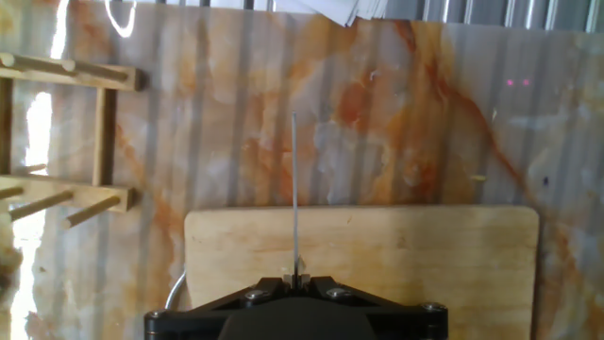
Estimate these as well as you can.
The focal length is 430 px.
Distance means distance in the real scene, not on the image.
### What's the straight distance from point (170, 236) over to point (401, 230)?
My estimate is 22.1 centimeters.

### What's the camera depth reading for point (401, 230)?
About 39.9 centimeters.

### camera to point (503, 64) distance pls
The camera is 40.0 centimeters from point (503, 64).

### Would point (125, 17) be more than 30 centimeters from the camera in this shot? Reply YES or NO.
YES

